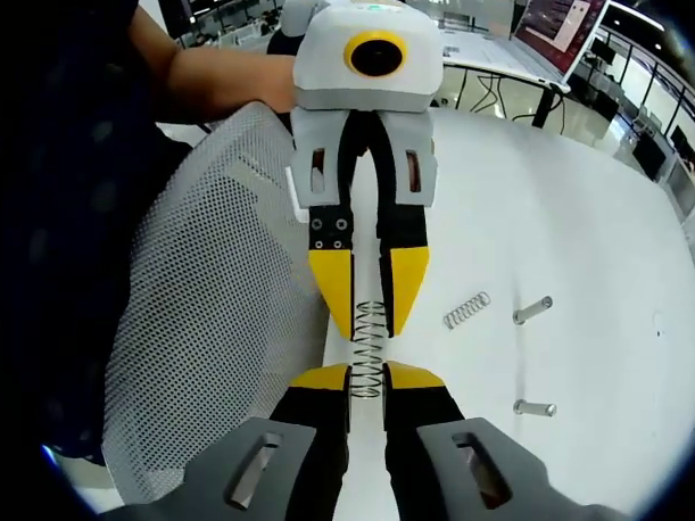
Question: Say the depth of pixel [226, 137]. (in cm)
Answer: 16.3 cm

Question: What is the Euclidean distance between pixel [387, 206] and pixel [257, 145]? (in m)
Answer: 0.146 m

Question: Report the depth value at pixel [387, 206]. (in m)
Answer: 0.123 m

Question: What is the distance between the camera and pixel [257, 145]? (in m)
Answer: 0.192 m

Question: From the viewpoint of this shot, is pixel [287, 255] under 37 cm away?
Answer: yes

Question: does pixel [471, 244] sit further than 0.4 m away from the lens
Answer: no

